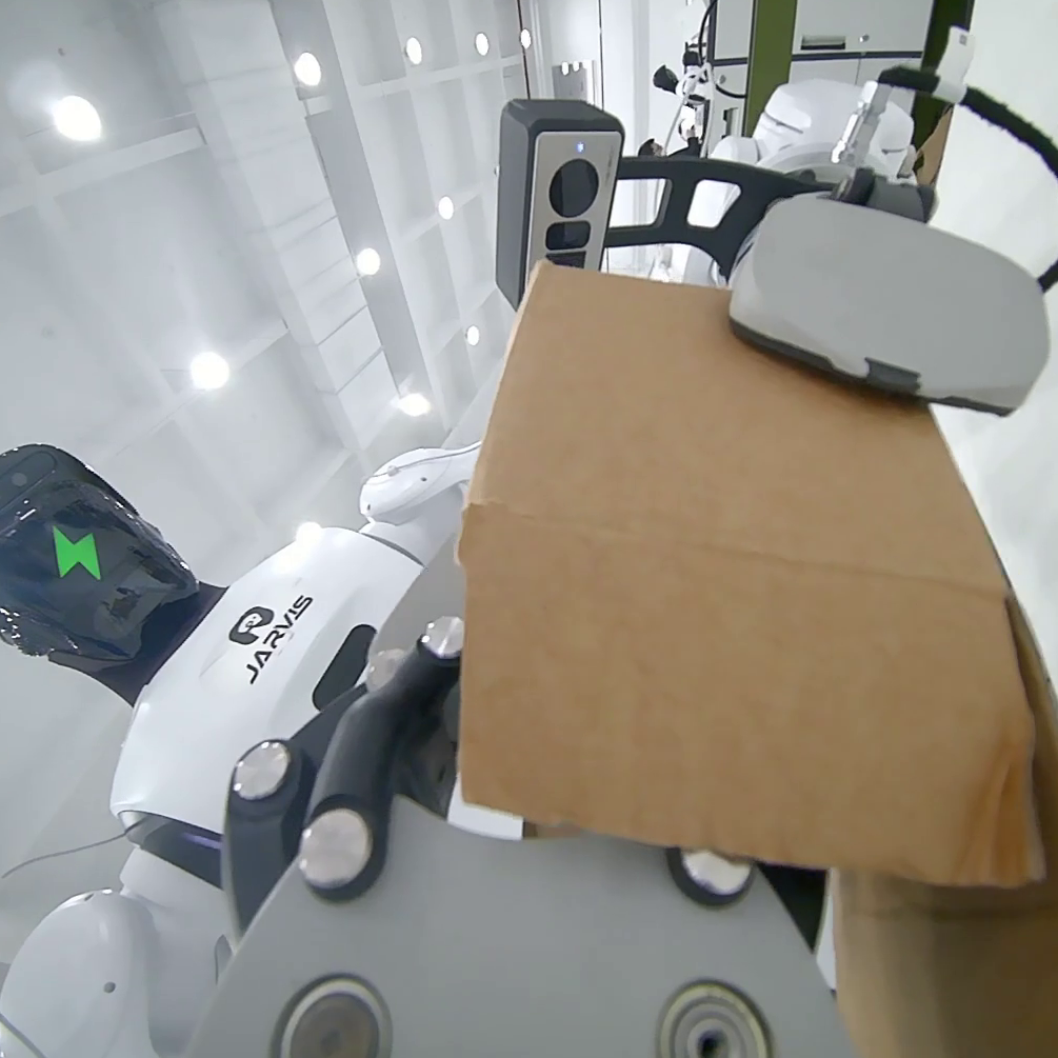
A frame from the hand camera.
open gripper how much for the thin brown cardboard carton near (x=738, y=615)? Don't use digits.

seven centimetres

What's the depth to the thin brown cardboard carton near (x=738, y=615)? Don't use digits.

six centimetres

